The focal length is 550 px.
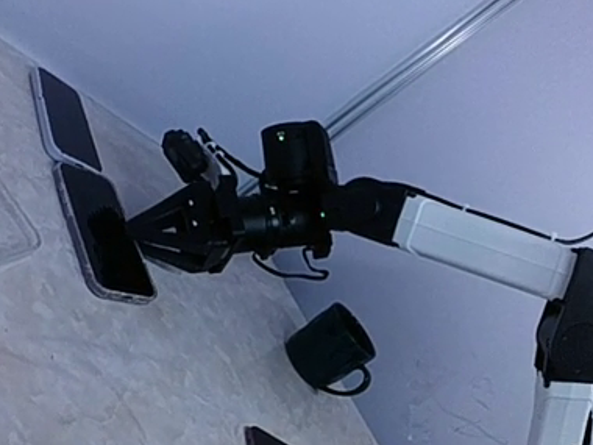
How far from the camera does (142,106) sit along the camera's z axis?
0.779 m

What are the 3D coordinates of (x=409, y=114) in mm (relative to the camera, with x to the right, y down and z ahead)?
(207, -198, 988)

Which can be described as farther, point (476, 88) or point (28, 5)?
point (476, 88)

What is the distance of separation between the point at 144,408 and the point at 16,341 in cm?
11.3

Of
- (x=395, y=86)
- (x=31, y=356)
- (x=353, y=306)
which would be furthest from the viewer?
(x=395, y=86)

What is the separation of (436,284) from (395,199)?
14.83 inches

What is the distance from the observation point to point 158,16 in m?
0.675

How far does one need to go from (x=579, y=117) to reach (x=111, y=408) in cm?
84.0

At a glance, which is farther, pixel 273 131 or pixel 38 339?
pixel 273 131

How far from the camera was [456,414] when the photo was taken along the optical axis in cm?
78.6

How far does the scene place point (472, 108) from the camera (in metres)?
0.935

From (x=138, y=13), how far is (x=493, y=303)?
0.663 m

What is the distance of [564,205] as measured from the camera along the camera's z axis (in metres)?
0.815

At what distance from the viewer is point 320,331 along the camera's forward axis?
0.691 m

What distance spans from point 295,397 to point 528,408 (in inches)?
14.68

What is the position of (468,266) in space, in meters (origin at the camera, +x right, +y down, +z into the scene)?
(0.164, 0.042, 0.509)

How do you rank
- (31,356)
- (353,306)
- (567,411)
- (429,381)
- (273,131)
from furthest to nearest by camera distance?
(353,306) > (429,381) > (273,131) > (567,411) > (31,356)

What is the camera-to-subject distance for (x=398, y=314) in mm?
873

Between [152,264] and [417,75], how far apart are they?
0.668 meters

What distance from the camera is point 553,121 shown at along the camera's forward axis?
2.835 feet

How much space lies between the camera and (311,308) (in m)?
0.939

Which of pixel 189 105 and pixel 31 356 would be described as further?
pixel 189 105

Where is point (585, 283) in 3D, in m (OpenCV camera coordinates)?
(0.272, 0.058, 0.468)
